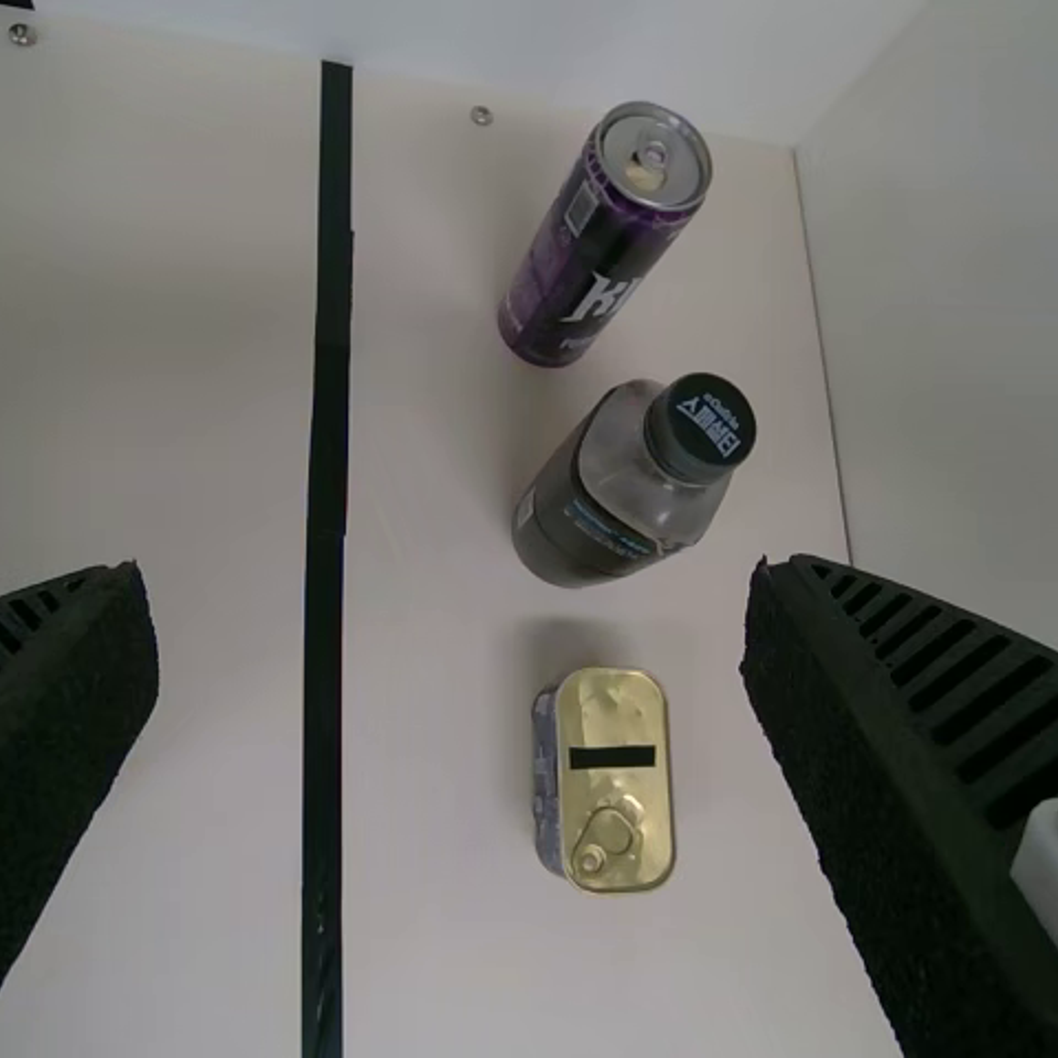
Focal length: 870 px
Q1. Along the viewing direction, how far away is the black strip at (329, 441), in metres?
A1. 0.452 metres

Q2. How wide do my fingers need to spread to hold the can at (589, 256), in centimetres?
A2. 5.4 centimetres

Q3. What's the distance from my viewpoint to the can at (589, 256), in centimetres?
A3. 39.8 centimetres

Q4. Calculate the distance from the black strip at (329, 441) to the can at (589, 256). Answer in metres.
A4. 0.162 metres

